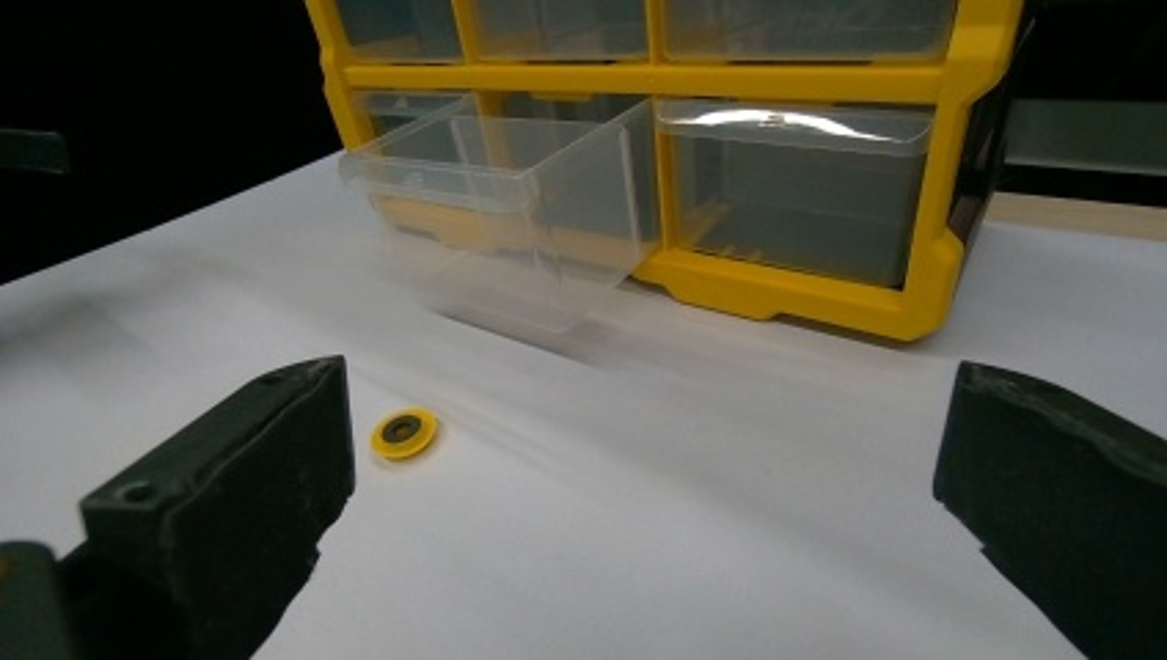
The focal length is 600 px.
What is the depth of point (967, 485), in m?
0.08
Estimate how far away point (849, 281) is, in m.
0.28
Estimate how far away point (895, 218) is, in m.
0.25
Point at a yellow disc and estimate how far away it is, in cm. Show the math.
Pixel: (403, 433)
Edges: (373, 450), (437, 418)
Apparent span = √((437 − 373)² + (450 − 418)²) = 72 px
Real span ≈ 3.0 cm
Distance = focal length × real span / apparent span = 600 × 3.0 / 72 = 25.0 cm
